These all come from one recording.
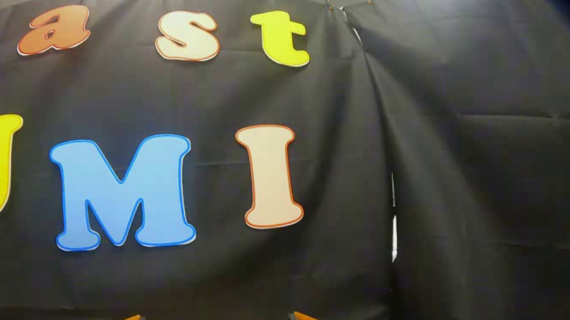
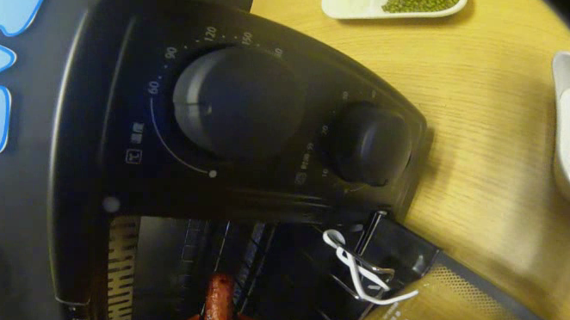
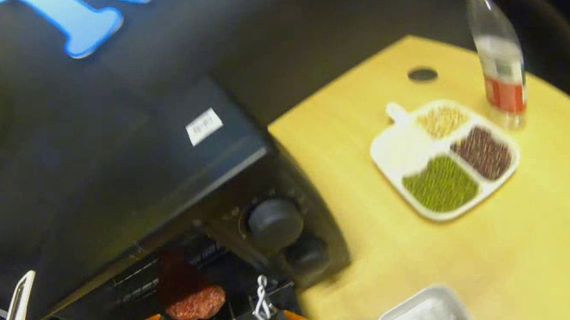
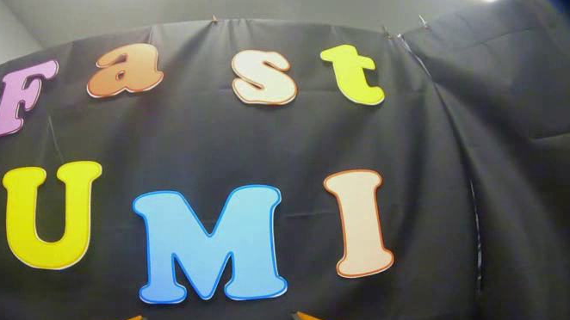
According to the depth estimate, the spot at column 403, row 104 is 83 centimeters from the camera.
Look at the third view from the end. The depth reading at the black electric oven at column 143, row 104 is 7 centimeters.
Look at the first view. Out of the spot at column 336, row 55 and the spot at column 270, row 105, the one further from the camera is the spot at column 336, row 55.
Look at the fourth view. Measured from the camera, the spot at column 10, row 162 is 49 centimeters away.
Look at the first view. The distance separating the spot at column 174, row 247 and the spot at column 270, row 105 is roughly 48 centimeters.
